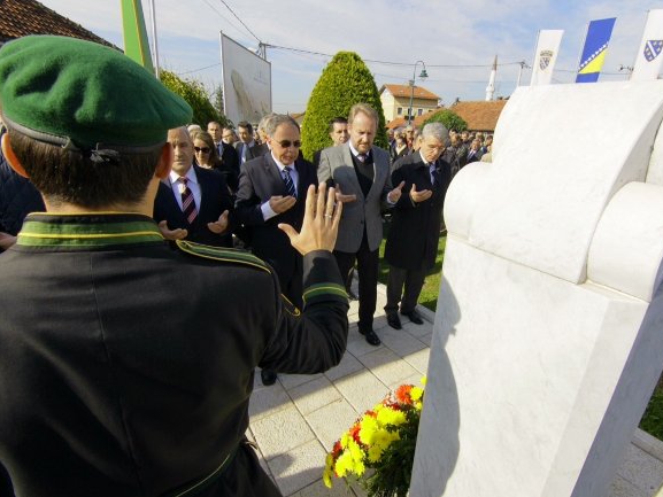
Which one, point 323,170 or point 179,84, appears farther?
point 179,84

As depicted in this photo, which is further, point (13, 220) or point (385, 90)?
point (385, 90)

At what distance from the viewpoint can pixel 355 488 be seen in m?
2.35

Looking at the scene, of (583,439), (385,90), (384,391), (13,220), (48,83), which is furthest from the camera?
(385,90)

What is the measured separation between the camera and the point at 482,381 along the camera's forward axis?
127 centimetres

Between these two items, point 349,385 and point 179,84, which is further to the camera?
point 179,84

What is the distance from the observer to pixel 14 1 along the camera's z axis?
14269 millimetres

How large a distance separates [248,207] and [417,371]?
218 centimetres

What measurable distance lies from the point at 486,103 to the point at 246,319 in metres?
44.9

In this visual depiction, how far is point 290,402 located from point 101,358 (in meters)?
2.58

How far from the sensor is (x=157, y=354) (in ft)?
2.56

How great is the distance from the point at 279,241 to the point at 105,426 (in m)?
2.40

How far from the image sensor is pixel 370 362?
3.63 metres

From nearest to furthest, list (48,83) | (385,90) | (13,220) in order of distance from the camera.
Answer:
1. (48,83)
2. (13,220)
3. (385,90)

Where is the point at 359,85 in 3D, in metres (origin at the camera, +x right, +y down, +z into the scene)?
(0.50, -2.86, 6.47)

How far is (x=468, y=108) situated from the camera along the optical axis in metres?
40.2

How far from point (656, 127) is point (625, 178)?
0.54ft

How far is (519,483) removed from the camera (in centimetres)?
120

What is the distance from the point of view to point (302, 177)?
324cm

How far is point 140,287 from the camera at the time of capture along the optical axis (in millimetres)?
772

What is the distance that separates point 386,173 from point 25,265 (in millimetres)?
3204

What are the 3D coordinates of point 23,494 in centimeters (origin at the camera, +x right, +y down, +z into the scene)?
(-62, 50, 78)

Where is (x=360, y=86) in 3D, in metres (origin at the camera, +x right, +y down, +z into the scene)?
(0.52, -2.84, 6.47)
